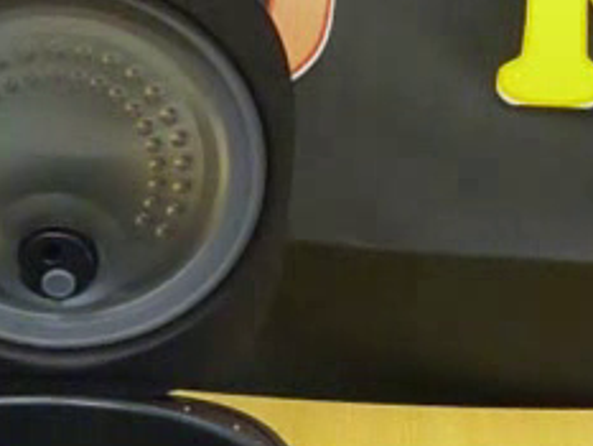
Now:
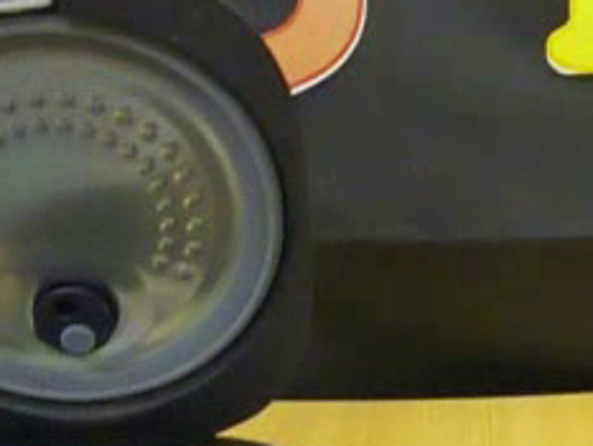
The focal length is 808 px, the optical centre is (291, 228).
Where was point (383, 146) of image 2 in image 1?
[333, 153]
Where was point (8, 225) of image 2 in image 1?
[7, 169]
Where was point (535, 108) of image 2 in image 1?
[480, 132]
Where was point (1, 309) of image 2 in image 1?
out of view
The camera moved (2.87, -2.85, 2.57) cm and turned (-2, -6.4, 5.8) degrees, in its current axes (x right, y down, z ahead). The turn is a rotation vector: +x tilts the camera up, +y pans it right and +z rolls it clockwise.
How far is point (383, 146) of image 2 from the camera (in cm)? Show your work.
Match in image 1: (333, 153)
Lens distortion: too large to triangulate
Depth by eye ≈ 72.4 cm
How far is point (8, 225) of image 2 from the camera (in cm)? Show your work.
Match in image 1: (7, 169)
Lens distortion: too large to triangulate
Depth by eye ≈ 33.4 cm
